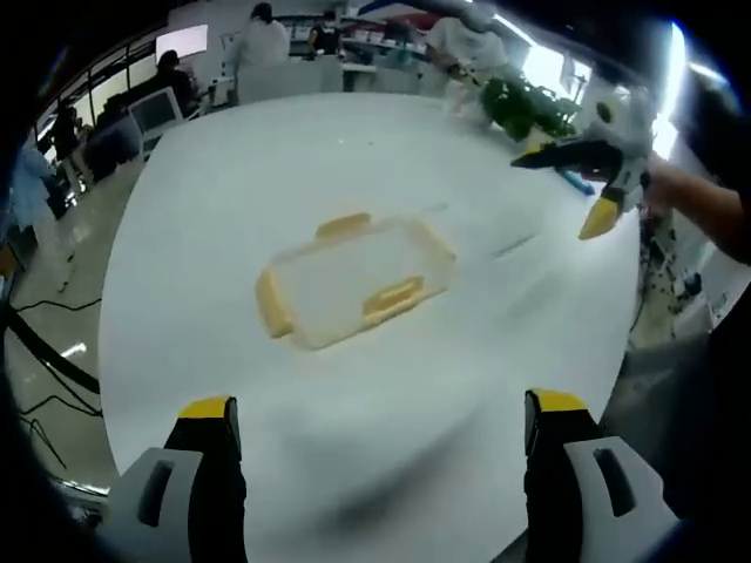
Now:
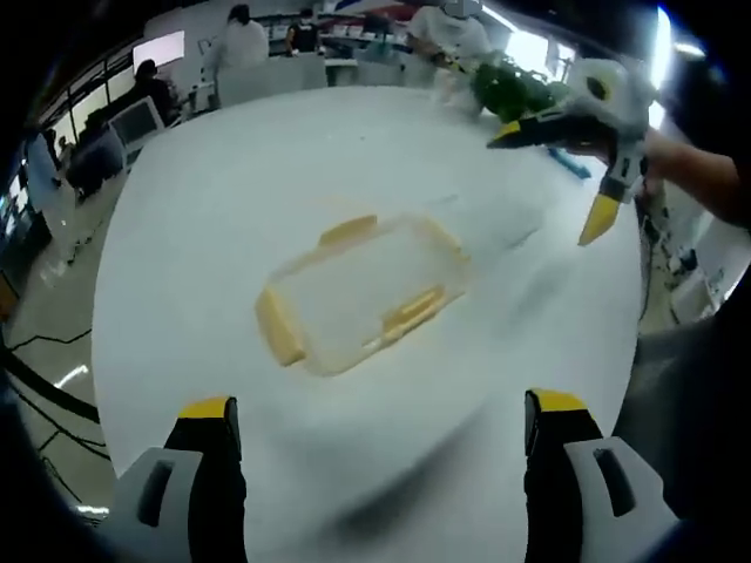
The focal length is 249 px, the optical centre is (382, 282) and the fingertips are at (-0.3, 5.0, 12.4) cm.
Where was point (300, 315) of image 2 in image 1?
[293, 296]
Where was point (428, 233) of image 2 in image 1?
[420, 235]
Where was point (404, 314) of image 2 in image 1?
[382, 300]
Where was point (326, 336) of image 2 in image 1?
[313, 315]
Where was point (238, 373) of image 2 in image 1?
[233, 347]
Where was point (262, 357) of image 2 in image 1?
[256, 330]
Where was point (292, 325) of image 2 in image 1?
[285, 303]
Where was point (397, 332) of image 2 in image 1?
[376, 317]
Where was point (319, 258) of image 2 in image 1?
[314, 249]
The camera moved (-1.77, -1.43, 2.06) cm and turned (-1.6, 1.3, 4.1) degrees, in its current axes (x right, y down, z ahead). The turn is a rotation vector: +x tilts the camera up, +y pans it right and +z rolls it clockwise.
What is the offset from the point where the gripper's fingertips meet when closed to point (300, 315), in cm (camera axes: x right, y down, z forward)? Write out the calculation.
Match in image 1: (293, 296)
Lens distortion: small
With the camera's turn undone = (293, 296) rotated by (1.6, -1.3, -4.1) degrees = (288, 296)
Disparity in y = 296 − 315 = -19 px
Pixels from centre = 296 − 282 = 14 px
Depth = (focal length × move down − pixels from centre × move ahead) / disparity = (249 × (-1.43) − 14 × 2.06) / (-19) = (-356.07 − 28.84) / (-19) = -384.91 / (-19) = 20.3 cm
Right of the camera ≈ -7.0 cm
Down from the camera ≈ 2.9 cm
Offset = (right, down, depth) − fingertips = (-7.0, 2.9, 20.3) − (-0.3, 5.0, 12.4) = (-6.7, -2.1, 7.9) cm
If I closed now, would that point be between the fingertips? no
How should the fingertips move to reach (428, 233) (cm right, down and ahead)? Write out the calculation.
Match in image 1: (420, 235)
Lens distortion: too large to triangulate
Estimated depth ≈ 27.2 cm
Right of the camera ≈ 5.2 cm
Down from the camera ≈ -5.4 cm
Offset = (right, down, depth) − fingertips = (5.2, -5.4, 27.2) − (-0.3, 5.0, 12.4) = (5.5, -10.4, 14.8) cm
If I closed now, would that point be between the fingertips? no
